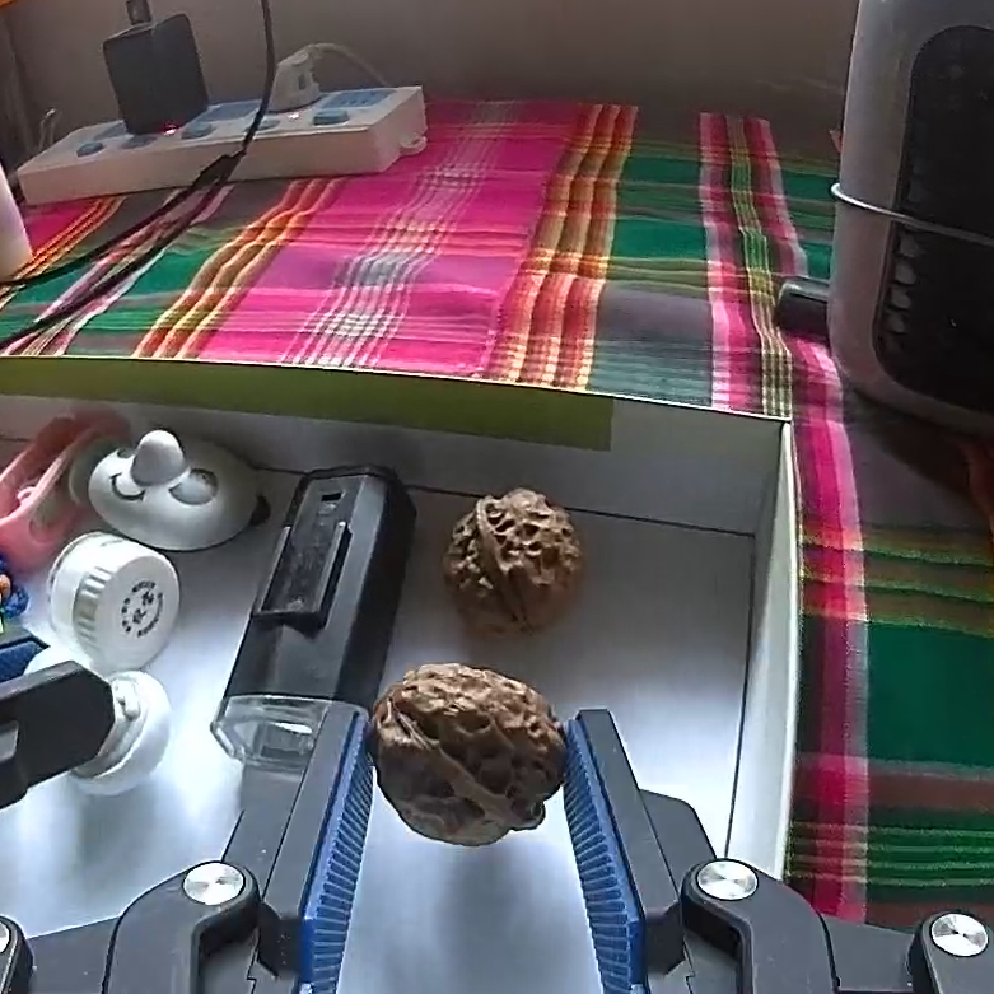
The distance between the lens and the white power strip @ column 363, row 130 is 337 mm.
